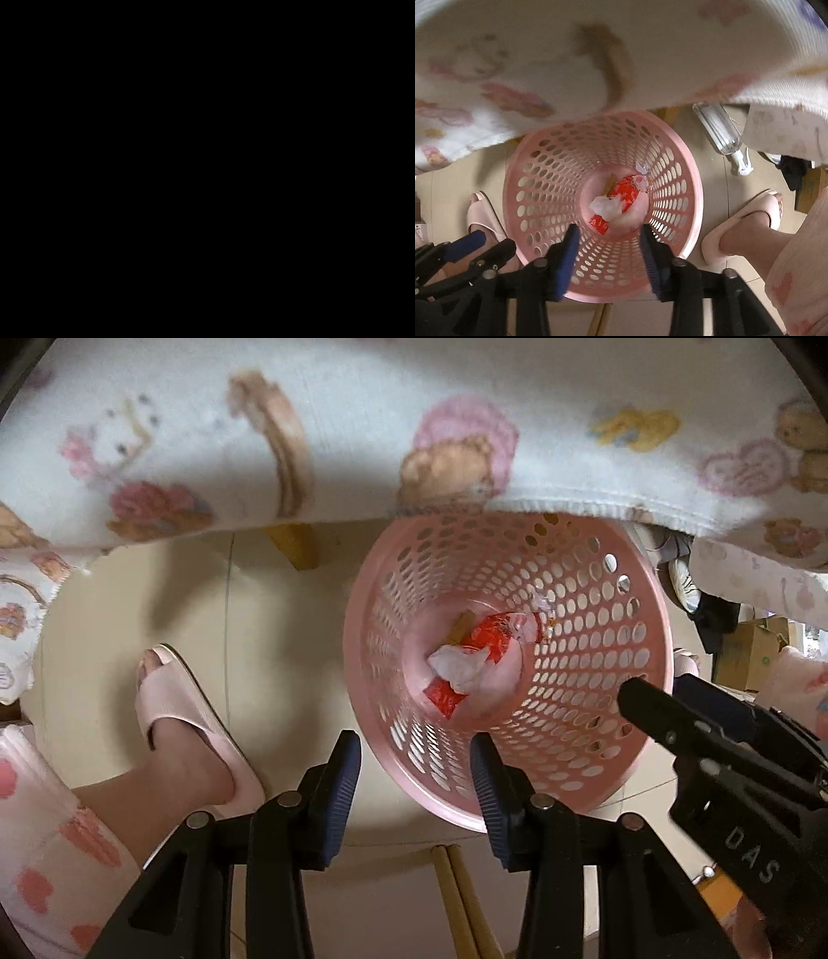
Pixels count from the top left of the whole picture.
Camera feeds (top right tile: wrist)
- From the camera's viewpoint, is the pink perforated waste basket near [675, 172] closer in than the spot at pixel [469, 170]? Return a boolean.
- true
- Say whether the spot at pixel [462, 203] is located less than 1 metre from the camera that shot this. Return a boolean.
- true
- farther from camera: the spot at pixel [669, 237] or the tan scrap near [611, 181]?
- I think the tan scrap near [611, 181].
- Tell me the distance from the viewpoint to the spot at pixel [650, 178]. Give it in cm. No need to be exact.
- 33 centimetres, roughly.
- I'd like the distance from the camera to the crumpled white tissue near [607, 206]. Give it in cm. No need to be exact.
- I'd say 37 centimetres.
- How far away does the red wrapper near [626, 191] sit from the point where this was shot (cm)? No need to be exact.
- 37 centimetres from the camera.
